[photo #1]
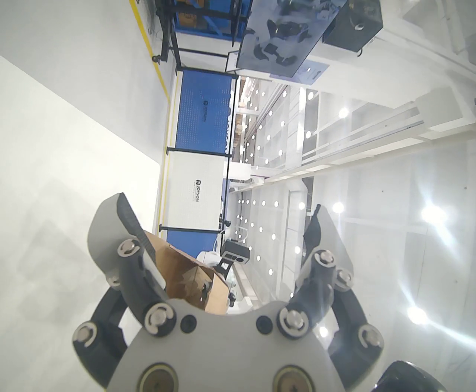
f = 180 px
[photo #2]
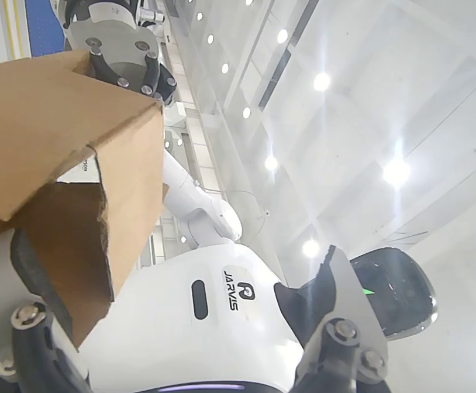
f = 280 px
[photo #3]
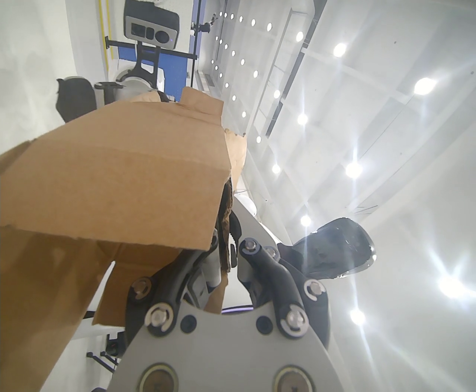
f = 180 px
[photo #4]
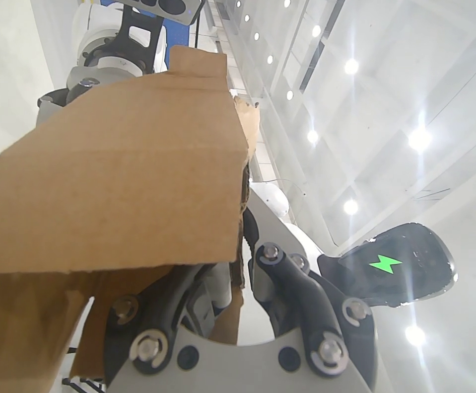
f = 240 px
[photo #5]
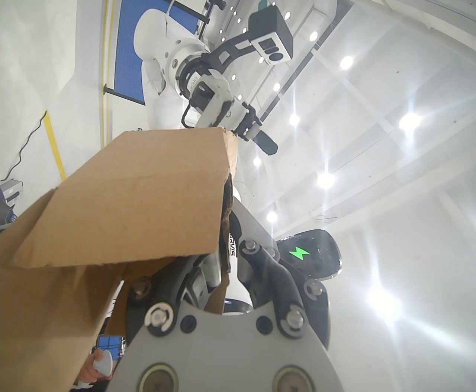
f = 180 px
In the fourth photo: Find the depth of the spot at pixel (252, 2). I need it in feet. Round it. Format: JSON {"value_ft": 21}
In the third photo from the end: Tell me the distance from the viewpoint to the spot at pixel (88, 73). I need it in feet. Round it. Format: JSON {"value_ft": 6}
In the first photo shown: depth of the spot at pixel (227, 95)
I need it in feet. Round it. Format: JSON {"value_ft": 11}
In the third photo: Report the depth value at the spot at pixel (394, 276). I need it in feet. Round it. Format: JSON {"value_ft": 10}
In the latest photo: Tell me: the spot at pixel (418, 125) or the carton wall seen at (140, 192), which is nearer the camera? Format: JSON {"value": "carton wall seen at (140, 192)"}
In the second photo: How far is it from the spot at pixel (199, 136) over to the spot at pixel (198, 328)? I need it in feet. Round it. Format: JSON {"value_ft": 21}
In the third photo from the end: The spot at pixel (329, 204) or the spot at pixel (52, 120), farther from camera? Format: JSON {"value": "spot at pixel (329, 204)"}
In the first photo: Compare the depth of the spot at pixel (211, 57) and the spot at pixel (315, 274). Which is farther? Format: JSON {"value": "spot at pixel (211, 57)"}
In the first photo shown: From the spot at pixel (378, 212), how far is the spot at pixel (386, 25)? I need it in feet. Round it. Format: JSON {"value_ft": 12}
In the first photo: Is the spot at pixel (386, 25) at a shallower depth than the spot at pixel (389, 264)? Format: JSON {"value": true}
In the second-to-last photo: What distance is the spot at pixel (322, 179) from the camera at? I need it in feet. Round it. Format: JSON {"value_ft": 17}
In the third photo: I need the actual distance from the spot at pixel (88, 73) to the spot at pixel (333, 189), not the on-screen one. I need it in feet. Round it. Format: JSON {"value_ft": 16}
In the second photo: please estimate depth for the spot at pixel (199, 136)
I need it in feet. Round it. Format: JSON {"value_ft": 22}
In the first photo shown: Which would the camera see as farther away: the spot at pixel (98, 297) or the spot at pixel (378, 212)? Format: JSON {"value": "spot at pixel (378, 212)"}
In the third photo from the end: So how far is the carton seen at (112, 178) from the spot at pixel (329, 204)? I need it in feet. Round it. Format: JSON {"value_ft": 16}
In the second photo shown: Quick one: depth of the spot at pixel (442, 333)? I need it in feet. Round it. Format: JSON {"value_ft": 11}
